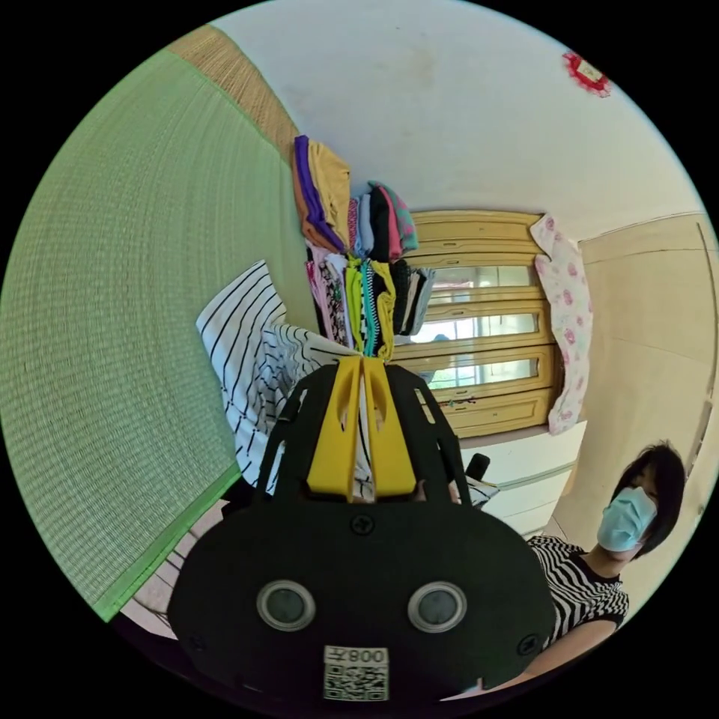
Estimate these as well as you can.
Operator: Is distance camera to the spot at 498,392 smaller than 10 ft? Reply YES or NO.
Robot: YES
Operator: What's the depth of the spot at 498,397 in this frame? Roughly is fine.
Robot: 5 ft
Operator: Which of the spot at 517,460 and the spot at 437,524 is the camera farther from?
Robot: the spot at 517,460
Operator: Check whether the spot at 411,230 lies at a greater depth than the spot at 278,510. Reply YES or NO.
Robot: YES
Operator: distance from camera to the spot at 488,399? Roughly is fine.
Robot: 5 ft
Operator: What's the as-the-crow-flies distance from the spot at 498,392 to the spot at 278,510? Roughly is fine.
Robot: 6 ft
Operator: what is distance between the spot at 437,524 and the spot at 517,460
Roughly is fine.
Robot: 7 ft
